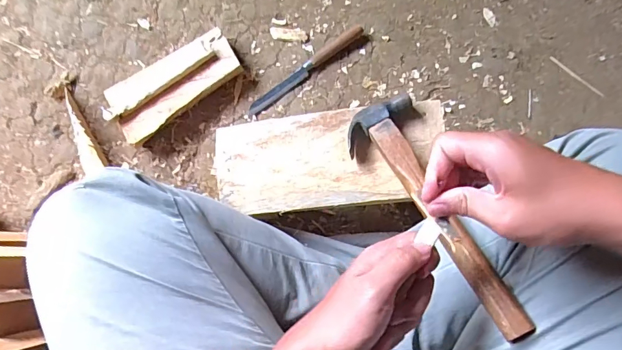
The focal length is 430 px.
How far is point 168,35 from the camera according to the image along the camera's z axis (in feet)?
2.237

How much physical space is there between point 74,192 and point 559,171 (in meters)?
0.410

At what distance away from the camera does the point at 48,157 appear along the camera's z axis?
2.141 ft

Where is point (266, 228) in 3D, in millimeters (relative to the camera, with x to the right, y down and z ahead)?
(-51, 61, 498)

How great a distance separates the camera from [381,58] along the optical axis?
0.667 metres

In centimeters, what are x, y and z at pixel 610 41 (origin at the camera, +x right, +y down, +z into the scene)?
(46.2, -20.7, 66.7)

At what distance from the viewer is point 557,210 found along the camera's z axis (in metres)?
0.276

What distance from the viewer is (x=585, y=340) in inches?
13.97

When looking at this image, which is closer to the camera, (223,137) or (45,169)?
(223,137)

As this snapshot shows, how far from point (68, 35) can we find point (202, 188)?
12.97 inches

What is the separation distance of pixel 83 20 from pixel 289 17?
0.326 m

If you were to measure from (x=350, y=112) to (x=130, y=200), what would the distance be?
0.268 meters

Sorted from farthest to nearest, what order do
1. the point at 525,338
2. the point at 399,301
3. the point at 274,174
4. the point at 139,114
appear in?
the point at 139,114, the point at 274,174, the point at 525,338, the point at 399,301

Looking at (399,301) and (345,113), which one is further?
(345,113)

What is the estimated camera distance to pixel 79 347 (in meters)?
0.374

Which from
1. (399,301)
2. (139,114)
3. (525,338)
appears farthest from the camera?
(139,114)

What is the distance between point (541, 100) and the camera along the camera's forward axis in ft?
2.124

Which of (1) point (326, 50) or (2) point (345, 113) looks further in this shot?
(1) point (326, 50)

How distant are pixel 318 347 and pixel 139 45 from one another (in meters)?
0.565

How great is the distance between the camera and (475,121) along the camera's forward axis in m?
0.645

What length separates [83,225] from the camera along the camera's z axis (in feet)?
1.300

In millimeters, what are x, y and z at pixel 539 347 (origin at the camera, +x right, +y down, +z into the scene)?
(192, 145, 364)

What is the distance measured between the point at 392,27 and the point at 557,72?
25.9 centimetres
